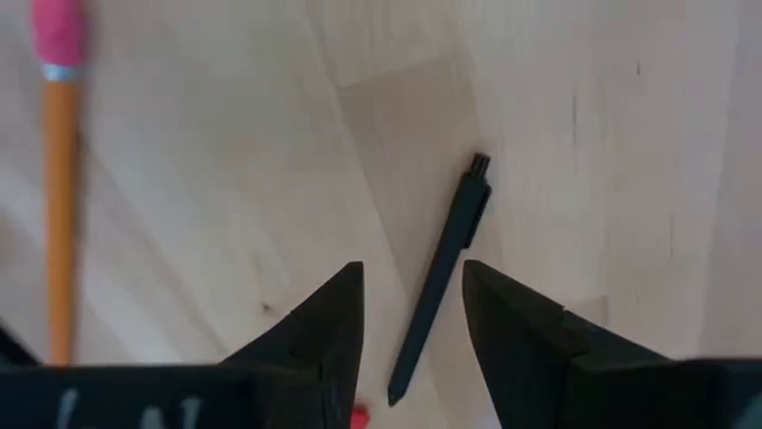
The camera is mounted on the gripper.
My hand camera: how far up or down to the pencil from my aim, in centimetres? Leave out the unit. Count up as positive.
+1.0
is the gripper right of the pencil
yes
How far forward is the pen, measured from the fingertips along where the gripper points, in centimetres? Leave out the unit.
6.0
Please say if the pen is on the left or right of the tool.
right
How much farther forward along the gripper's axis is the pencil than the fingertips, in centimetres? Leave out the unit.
5.2
